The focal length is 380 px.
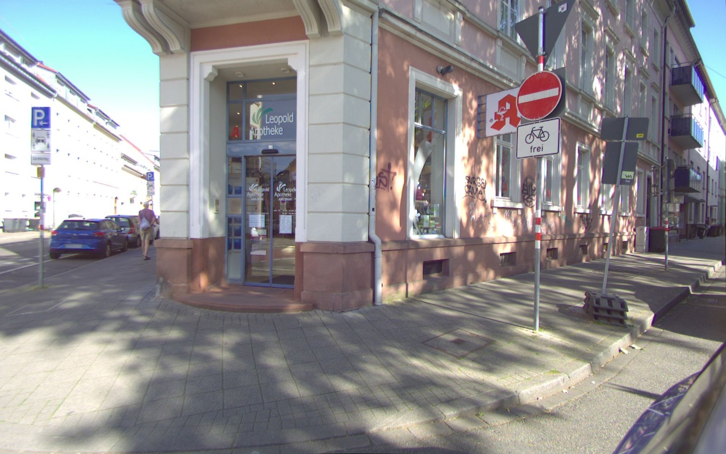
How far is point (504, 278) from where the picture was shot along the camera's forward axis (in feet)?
26.1

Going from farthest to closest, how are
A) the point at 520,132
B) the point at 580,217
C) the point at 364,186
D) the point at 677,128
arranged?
the point at 677,128, the point at 580,217, the point at 364,186, the point at 520,132

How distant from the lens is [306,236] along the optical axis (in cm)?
544

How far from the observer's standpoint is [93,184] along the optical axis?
1798 inches

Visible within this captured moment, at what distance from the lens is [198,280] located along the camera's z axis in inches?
232

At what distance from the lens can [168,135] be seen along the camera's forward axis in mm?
5912

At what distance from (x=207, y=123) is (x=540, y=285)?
6767 millimetres

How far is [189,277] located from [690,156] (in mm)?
32221

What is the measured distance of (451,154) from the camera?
7262 millimetres

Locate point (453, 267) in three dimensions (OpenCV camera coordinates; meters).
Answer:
(1.79, 0.81, 7.03)

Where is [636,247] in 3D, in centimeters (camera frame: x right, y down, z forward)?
(1186, 100, 1599)

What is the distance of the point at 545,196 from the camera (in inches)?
388

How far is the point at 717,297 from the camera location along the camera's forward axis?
7.85 m

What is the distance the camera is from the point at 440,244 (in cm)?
671

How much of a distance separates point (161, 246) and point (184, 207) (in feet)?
2.31

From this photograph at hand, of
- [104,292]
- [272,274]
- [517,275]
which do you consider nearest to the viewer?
[104,292]

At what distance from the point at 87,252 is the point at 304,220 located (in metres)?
11.5

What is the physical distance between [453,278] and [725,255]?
15.4 metres

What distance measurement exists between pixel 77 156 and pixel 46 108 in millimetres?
41527

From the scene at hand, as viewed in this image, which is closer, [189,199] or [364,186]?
[364,186]

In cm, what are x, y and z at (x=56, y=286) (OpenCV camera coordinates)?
(-588, 120, 733)

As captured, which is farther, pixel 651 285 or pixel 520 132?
pixel 651 285

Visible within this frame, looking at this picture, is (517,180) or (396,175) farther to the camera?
(517,180)
